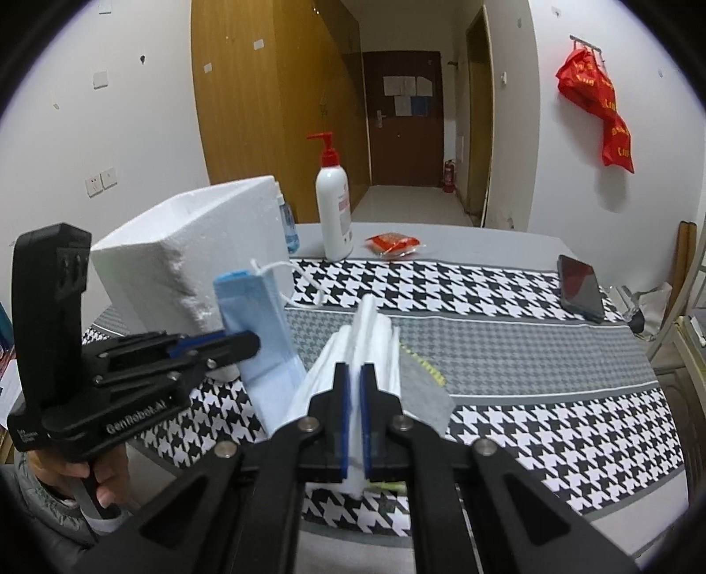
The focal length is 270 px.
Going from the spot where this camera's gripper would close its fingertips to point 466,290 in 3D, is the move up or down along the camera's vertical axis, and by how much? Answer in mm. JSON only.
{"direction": "up", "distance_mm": 50}

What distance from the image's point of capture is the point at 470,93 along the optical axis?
1.854 metres

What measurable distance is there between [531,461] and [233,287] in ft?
0.842

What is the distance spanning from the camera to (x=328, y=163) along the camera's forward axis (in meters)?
0.353

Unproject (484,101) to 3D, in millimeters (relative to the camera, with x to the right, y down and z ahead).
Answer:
(1219, -1855, 1787)

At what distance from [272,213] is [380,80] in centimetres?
376.2

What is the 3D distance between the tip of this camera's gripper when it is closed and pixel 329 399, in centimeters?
4.0

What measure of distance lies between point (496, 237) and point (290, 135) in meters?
1.307

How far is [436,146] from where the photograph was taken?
3.152 meters

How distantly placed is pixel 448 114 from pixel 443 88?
1.253ft

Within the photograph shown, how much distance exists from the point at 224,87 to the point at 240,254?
1.549 metres

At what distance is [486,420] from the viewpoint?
195 mm

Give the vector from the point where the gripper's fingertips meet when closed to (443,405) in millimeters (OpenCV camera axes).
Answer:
(69, 45, 64)

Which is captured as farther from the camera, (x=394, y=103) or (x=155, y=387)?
(x=394, y=103)

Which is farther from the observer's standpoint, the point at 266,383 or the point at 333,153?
the point at 333,153

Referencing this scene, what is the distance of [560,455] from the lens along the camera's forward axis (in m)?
0.149

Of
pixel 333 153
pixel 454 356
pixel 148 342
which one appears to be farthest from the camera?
pixel 333 153

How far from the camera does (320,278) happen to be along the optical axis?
390 millimetres

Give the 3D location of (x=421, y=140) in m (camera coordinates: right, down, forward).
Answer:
(0.923, -2.184, 3.142)

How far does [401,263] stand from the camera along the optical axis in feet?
1.324

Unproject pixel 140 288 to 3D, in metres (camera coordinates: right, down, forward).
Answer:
(-0.192, -0.011, 0.188)

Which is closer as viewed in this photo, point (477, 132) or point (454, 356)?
point (454, 356)

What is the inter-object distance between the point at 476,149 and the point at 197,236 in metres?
2.774

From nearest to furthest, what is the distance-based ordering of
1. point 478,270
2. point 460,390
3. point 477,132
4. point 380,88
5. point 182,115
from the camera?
point 460,390 → point 478,270 → point 182,115 → point 477,132 → point 380,88

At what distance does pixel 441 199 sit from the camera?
3.052 metres

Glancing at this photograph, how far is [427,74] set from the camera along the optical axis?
252.2 cm

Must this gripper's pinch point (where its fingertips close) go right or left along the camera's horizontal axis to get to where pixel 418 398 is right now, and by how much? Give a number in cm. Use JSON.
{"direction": "right", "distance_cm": 4.6}
